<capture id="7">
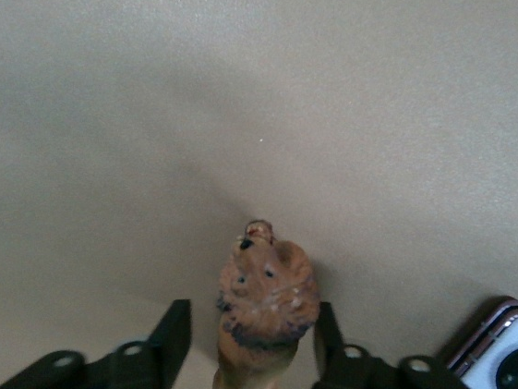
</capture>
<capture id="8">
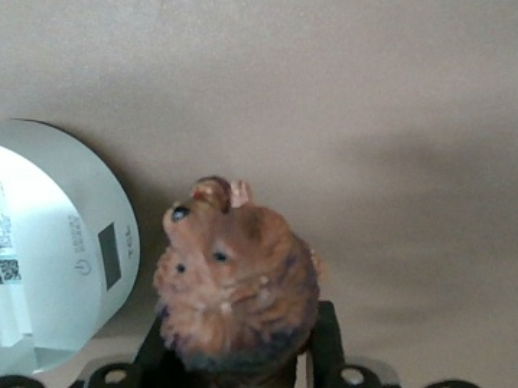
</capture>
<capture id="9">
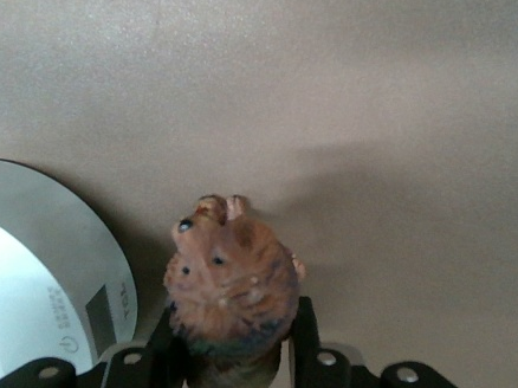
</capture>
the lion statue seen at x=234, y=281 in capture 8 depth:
11 centimeters.
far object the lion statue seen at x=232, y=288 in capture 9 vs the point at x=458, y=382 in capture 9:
The point at x=458, y=382 in capture 9.
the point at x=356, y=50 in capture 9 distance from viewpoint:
14 centimeters.
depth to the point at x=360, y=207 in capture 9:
16 centimeters.
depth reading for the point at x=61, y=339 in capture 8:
27 centimeters.
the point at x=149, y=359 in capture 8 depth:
13 centimeters.
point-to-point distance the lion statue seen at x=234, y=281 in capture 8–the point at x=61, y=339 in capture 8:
19 centimeters.
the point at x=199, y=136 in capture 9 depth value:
17 centimeters.
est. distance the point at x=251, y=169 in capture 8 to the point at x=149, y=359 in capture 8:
13 centimeters.
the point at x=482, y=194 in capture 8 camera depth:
23 centimeters.
